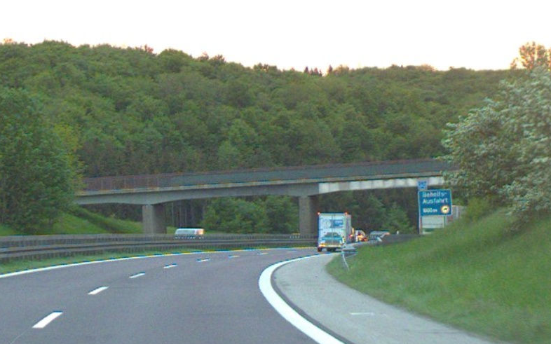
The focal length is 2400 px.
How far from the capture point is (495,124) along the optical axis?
6717 cm

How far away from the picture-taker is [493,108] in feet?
227

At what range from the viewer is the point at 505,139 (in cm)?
6710

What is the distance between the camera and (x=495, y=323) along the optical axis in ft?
111

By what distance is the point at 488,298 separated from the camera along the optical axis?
39791 millimetres
